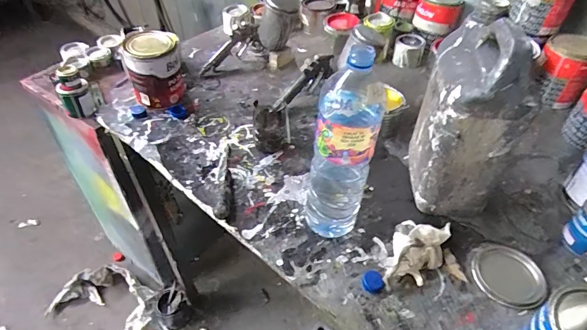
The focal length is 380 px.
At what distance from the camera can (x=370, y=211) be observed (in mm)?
683

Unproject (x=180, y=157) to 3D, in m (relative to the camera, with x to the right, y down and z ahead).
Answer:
(-0.217, -0.014, 0.738)

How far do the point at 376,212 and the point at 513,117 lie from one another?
0.895 ft

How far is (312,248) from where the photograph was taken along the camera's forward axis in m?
0.61

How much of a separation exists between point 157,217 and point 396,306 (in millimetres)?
777

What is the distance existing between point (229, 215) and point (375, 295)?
0.26 m

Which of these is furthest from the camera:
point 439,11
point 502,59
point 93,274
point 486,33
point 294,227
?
point 93,274

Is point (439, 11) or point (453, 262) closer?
point (453, 262)

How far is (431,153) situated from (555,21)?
0.52 metres

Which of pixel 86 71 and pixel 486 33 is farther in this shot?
pixel 86 71

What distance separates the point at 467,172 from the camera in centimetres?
57.8

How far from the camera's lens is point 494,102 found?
48.9cm

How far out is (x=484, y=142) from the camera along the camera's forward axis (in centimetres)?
53.5

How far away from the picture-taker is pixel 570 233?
24.82 inches

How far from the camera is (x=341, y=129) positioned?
473mm

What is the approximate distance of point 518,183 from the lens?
0.73 meters

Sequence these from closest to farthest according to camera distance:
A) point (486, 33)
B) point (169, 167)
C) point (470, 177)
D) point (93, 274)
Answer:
point (486, 33)
point (470, 177)
point (169, 167)
point (93, 274)

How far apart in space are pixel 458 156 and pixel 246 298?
1.20 meters

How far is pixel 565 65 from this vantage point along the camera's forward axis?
31.44 inches

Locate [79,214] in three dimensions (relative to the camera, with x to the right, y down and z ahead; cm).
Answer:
(-95.1, 22.1, 170.4)

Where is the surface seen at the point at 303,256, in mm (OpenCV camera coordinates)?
(16, 145, 604)

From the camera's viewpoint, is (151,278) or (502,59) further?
(151,278)

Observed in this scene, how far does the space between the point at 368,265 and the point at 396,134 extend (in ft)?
1.08
